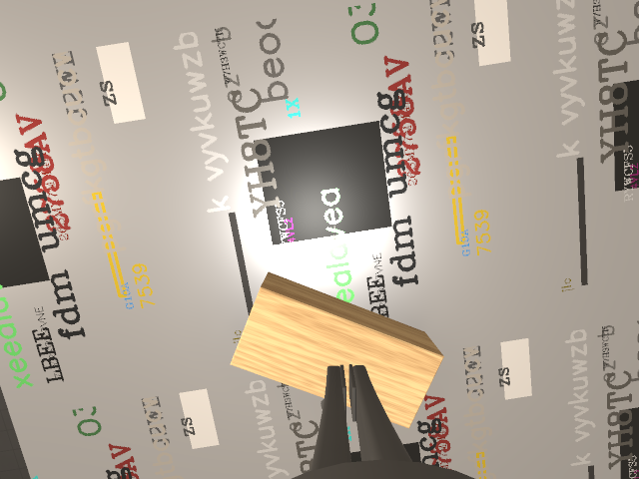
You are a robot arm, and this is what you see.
Estimate depth: the block seen at (335, 335). about 0.162 m
So how far is the block seen at (335, 335) from the point at (61, 244)? about 0.153 m
Could you tell me how far apart the point at (572, 234) and the point at (581, 267) really are? about 0.021 m
The point at (572, 234) — depth? about 0.188 m
